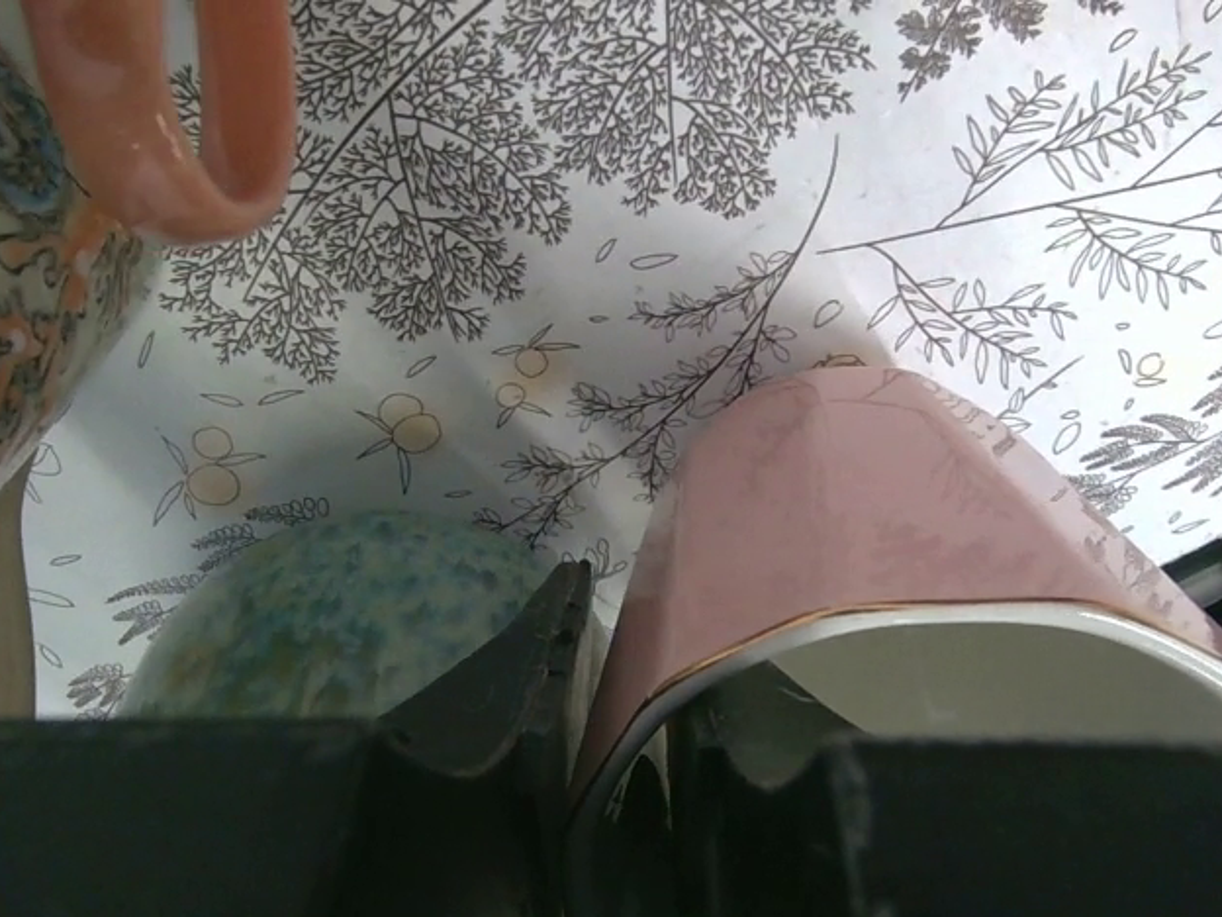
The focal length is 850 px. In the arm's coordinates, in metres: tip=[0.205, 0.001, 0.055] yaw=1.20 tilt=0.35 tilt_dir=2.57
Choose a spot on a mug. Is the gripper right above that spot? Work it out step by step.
Mug: at (6, 177)
Going straight down, the gripper lands at: (611, 452)
Offset right in the image ≈ -0.079 m
Offset up in the image ≈ 0.070 m
Image right, in the arm's axes = (cos(yaw), sin(yaw)) = (cos(1.20), sin(1.20)) = (0.362, 0.932)
Image up, in the arm's axes = (-sin(yaw), cos(yaw)) = (-0.932, 0.362)
Move = offset right × image right + offset up × image up = -0.079 × (0.362, 0.932) + 0.070 × (-0.932, 0.362) = (-0.094, -0.048) m
Target = tip + move = (0.205, 0.001) + (-0.094, -0.048) = (0.111, -0.047) m
Distance to move = √((-0.094)² + (-0.048)²) = 0.106 m
Lined up (within 0.02 m)? 0.106 ≥ 0.02, so no
